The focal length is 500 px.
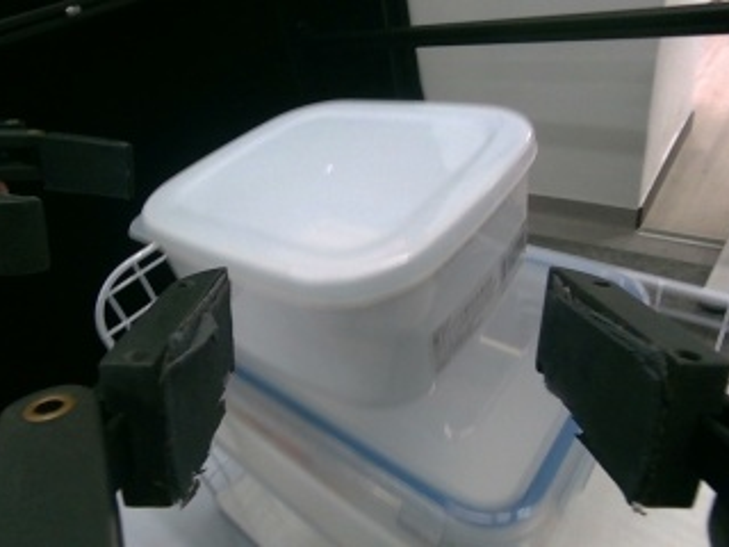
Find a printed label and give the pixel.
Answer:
(463,320)

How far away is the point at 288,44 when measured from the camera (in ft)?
4.565

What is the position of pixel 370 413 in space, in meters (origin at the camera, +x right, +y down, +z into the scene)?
(0.002, 0.048, 0.170)

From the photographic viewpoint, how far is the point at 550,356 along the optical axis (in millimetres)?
118

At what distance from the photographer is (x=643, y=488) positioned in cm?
8.1

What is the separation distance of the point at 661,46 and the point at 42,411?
161.3cm

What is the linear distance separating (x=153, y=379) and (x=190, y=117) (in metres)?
1.323

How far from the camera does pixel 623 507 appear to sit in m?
0.378

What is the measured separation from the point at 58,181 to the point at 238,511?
329 millimetres

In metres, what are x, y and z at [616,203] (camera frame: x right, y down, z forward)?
(0.825, -0.228, 1.653)

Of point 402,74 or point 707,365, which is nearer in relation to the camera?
point 707,365

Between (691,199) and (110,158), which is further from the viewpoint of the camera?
(691,199)

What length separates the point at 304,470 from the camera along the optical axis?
225mm

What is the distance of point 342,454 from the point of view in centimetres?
16.3

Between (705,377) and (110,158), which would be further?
(110,158)

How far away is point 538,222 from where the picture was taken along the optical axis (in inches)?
70.19

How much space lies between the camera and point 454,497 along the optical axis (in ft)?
0.463

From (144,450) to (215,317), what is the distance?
0.028 m
